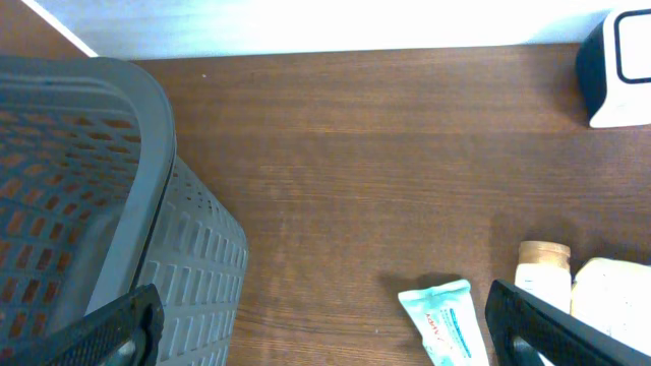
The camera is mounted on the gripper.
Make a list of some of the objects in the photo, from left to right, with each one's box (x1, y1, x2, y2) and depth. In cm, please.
1. gray plastic basket: [0, 57, 248, 365]; 45.1 cm
2. white and teal packet: [398, 280, 489, 366]; 35.4 cm
3. white bottle: [515, 241, 572, 313]; 34.6 cm
4. white object: [571, 258, 651, 356]; 32.5 cm
5. white object: [577, 2, 651, 128]; 38.7 cm

